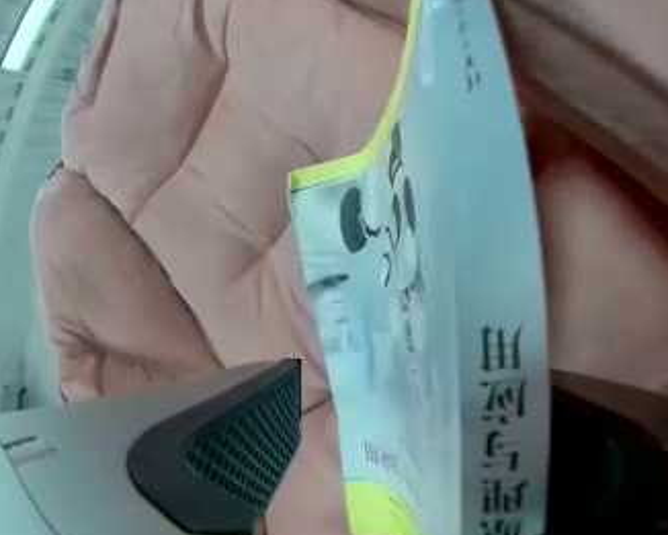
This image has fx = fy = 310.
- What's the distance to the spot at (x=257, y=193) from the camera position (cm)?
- 24.0cm
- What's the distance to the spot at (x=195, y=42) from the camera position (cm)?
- 21.5cm
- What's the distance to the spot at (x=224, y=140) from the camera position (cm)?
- 23.6cm
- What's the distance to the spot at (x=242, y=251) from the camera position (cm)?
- 26.3cm
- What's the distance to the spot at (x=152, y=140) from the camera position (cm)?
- 27.6cm
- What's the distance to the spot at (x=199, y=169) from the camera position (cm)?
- 25.4cm
